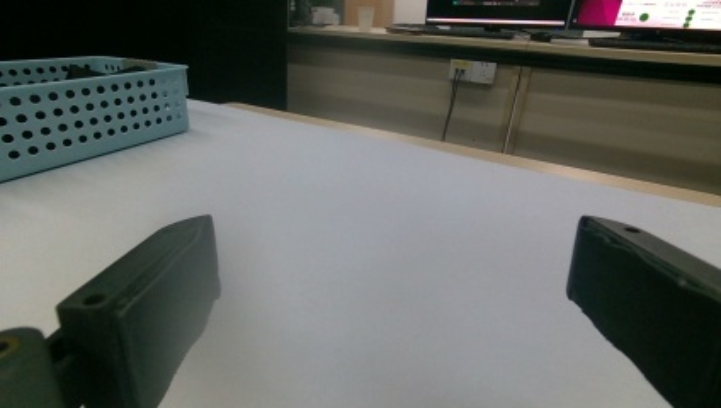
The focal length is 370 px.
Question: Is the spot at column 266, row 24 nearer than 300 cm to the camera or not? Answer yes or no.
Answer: Yes.

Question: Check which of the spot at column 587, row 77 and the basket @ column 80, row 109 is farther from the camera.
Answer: The spot at column 587, row 77 is further.

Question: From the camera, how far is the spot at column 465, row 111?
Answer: Roughly 150.0 cm.

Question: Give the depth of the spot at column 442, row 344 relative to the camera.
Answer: It's about 19.6 cm away.

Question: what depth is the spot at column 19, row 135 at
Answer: The camera is 34.0 cm from the spot at column 19, row 135.

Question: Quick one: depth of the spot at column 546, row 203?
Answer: About 34.8 cm.

